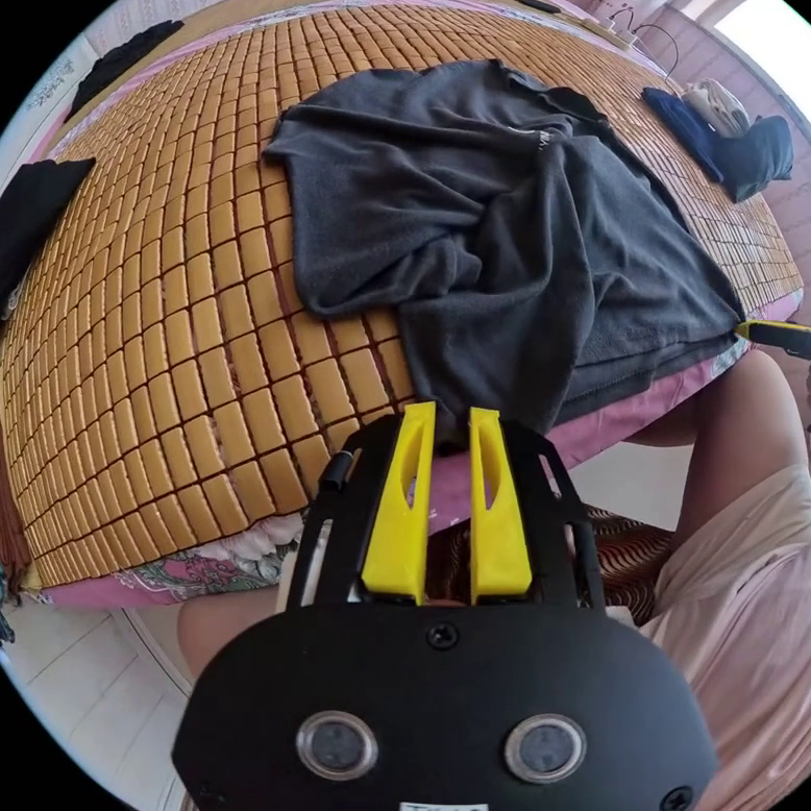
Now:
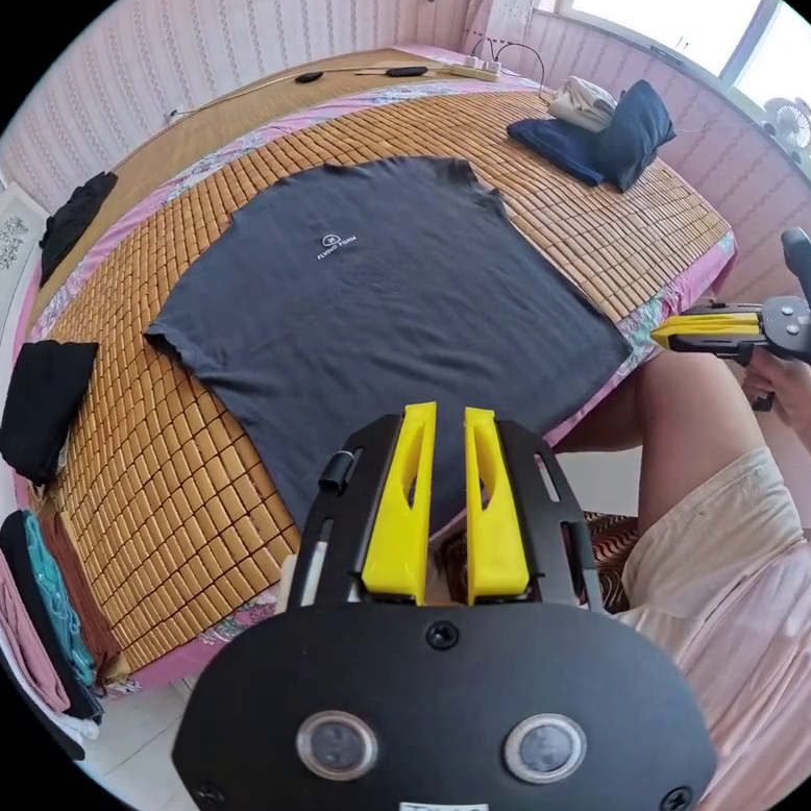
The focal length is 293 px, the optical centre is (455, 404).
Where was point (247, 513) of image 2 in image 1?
[209, 412]
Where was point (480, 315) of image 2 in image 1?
[613, 243]
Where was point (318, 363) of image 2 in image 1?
[392, 213]
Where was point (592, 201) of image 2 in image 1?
[711, 194]
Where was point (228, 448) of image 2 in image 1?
[208, 303]
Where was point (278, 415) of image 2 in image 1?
[306, 267]
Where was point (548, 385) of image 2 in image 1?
[667, 357]
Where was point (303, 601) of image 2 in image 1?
on the gripper
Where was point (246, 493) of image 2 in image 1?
[215, 379]
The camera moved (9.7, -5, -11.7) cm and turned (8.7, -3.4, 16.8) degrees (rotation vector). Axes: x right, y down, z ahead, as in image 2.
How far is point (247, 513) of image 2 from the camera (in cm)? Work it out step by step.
Same point in image 1: (209, 412)
Lens distortion: too large to triangulate
Depth ≈ 28.7 cm
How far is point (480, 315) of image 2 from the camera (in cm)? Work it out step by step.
Same point in image 1: (613, 243)
Lens distortion: too large to triangulate
Depth ≈ 38.8 cm
